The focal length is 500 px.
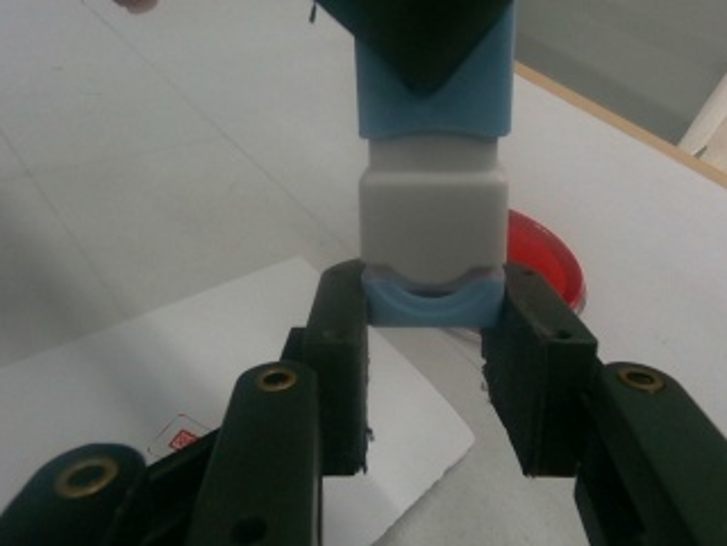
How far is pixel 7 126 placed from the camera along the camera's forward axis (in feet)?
0.76

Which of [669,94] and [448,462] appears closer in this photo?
[448,462]

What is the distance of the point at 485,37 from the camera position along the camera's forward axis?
7.2cm

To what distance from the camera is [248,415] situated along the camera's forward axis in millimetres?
62

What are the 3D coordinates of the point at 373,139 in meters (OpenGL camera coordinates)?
(0.002, 0.021, -0.079)

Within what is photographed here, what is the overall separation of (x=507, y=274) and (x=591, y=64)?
65.57 inches

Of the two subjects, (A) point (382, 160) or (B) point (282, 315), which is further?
(B) point (282, 315)

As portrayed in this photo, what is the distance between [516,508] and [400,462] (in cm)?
3.7

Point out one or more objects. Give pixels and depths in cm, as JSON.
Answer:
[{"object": "block", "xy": [435, 212], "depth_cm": 7.1}]

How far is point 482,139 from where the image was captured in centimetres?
8.0

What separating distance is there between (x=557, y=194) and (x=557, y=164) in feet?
0.13

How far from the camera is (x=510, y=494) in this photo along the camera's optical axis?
0.488 ft

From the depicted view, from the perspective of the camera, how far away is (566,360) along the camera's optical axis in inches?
2.80

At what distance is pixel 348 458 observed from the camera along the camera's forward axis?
74 mm

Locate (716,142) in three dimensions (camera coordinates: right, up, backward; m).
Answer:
(1.657, 0.613, -2.231)

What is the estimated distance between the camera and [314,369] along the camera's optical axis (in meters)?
0.07

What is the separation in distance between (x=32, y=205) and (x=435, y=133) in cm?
18.5

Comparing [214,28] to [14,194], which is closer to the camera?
[14,194]
